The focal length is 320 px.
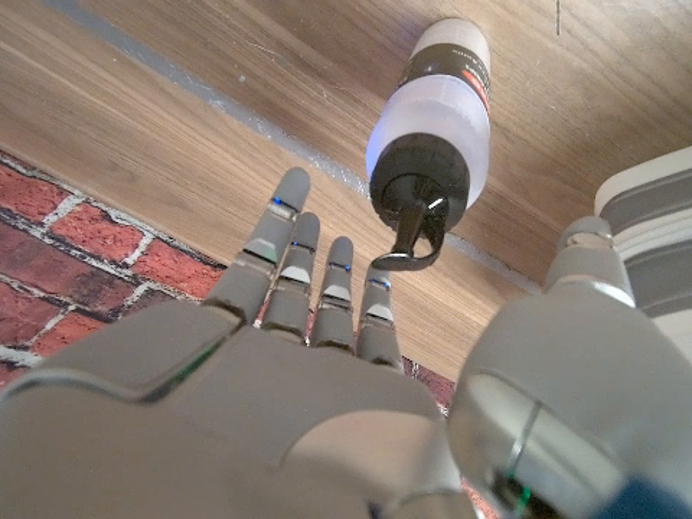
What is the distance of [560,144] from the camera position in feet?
0.828

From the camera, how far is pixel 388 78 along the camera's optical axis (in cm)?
26.7

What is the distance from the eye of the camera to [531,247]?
32.6cm

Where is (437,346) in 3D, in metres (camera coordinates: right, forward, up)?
(0.151, 0.504, -0.132)

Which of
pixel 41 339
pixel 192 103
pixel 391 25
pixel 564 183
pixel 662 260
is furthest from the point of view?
pixel 41 339

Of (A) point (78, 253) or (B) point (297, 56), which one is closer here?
(B) point (297, 56)

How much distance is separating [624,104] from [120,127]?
0.493 meters

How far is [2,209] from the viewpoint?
468 millimetres

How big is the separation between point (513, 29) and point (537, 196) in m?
0.134

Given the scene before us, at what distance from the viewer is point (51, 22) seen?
338mm

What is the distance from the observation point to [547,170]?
27.0 cm

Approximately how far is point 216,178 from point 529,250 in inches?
14.51

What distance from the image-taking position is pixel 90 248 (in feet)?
1.587

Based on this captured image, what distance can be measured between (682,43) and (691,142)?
2.79 inches

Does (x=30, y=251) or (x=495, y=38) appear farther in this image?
(x=30, y=251)

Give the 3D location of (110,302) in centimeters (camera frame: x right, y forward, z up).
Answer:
(-30.2, 45.6, -5.2)

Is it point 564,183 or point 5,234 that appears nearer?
point 564,183

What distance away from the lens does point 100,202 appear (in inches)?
20.18

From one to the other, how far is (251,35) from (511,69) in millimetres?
211

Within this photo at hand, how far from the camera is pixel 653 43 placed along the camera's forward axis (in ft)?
0.636

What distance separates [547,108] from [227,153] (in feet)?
1.043

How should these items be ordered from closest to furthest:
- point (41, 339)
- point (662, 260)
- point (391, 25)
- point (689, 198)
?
point (662, 260) < point (689, 198) < point (391, 25) < point (41, 339)

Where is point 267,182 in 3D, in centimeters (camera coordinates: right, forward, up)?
(-8.7, 38.4, 8.1)
